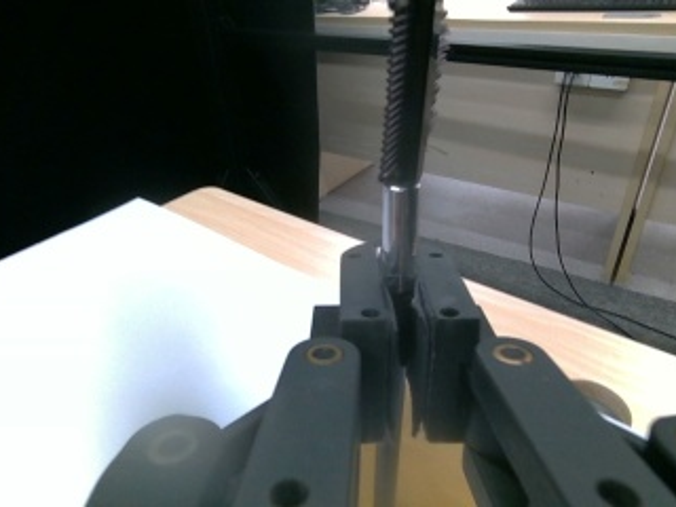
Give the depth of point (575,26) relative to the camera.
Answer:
1.049 meters from the camera.
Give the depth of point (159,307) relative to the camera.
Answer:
0.406 meters from the camera.
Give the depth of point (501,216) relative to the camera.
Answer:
1.491 meters from the camera.
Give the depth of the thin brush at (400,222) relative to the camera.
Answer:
0.086 meters from the camera.
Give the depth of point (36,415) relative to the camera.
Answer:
0.320 meters from the camera.
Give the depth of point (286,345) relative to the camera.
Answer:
0.354 meters from the camera.
